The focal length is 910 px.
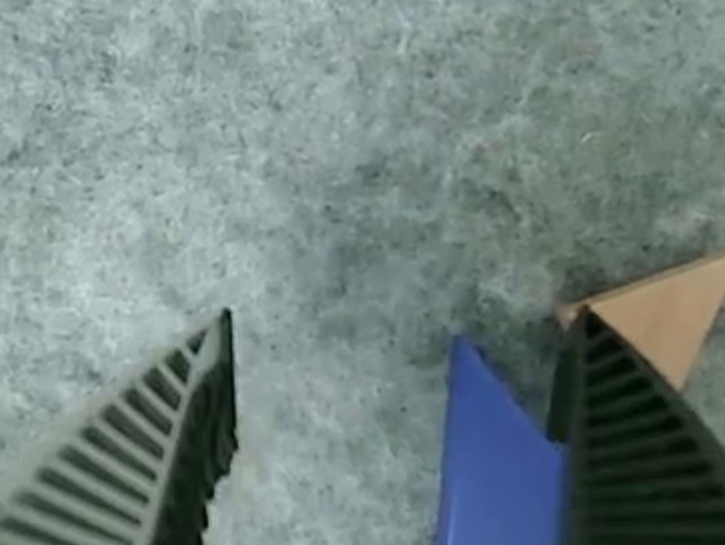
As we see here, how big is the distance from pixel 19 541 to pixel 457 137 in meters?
0.107

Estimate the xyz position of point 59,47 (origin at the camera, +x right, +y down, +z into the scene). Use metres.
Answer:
(-0.056, -0.042, 0.165)

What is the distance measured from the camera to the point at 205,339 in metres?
0.120

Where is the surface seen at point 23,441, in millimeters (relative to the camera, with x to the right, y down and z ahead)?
(-63, 31, 170)

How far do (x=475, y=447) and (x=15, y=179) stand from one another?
0.095m

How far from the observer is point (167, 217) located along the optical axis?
0.547 feet

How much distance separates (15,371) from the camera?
0.553 ft

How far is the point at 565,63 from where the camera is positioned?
0.165 metres

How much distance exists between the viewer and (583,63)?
16.5 cm

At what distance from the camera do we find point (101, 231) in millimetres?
166

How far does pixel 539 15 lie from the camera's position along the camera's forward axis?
0.164 meters

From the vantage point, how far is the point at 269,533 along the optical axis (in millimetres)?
170

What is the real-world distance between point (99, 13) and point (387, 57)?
54mm

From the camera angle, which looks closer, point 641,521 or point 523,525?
point 641,521

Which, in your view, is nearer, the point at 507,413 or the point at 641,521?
the point at 641,521

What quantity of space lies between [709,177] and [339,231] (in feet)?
0.219

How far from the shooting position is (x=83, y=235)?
166 mm

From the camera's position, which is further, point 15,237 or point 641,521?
point 15,237

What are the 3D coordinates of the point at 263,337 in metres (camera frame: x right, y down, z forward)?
(-0.018, 0.012, 0.168)

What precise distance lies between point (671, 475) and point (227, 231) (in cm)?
9.5

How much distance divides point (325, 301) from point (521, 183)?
42mm
